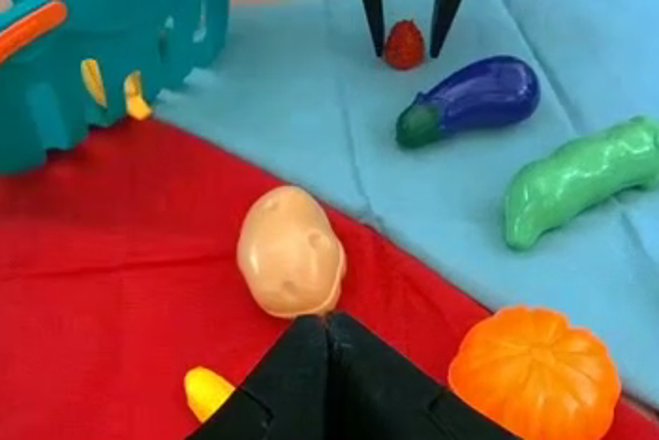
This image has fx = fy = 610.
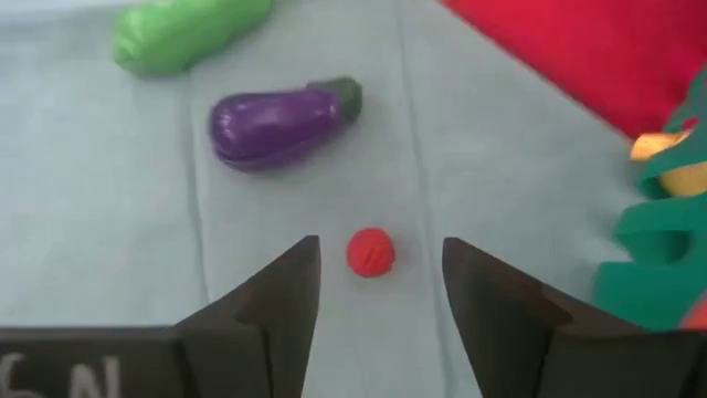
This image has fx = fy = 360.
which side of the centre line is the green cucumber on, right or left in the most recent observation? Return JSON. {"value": "left"}
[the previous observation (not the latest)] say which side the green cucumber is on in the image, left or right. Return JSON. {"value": "right"}
